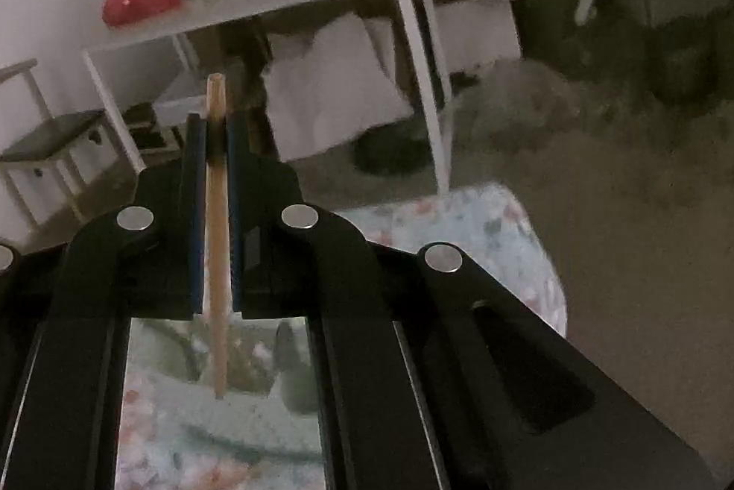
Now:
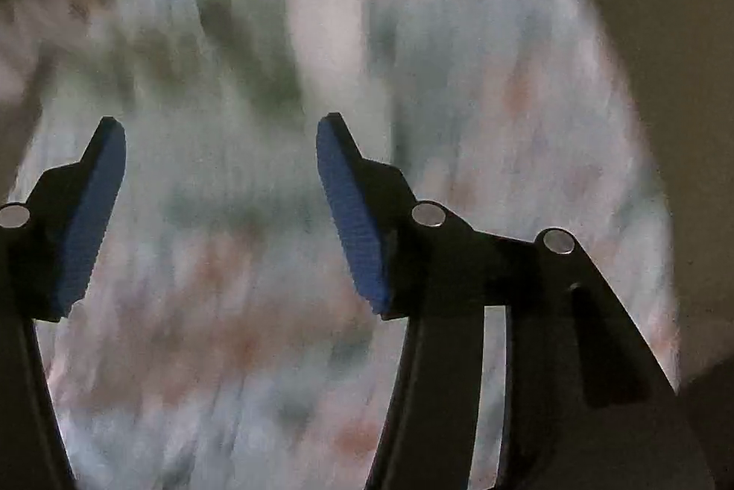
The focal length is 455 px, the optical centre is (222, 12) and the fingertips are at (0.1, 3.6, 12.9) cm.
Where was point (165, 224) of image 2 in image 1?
[179, 448]
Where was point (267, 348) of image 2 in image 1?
out of view
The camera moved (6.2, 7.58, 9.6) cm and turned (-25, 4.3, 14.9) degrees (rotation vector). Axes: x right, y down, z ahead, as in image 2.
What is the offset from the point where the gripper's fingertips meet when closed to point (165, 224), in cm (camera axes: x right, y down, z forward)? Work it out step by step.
In image 1: (179, 448)
Lens distortion: too large to triangulate
Depth by eye: about 32.5 cm
Right of the camera: about -4.4 cm
Down from the camera: about 16.5 cm
Offset = (right, down, depth) - fingertips = (-4.4, 16.5, 32.5) - (0.1, 3.6, 12.9) = (-4.5, 12.9, 19.6) cm
Between the fingers? no
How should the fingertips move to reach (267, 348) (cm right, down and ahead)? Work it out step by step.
In image 1: out of view, so can't triangulate
Depth by eye: about 21.9 cm
Right of the camera: about 2.7 cm
Down from the camera: about 20.3 cm
Offset = (right, down, depth) - fingertips = (2.7, 20.3, 21.9) - (0.1, 3.6, 12.9) = (2.6, 16.7, 9.0) cm
Between the fingers? no
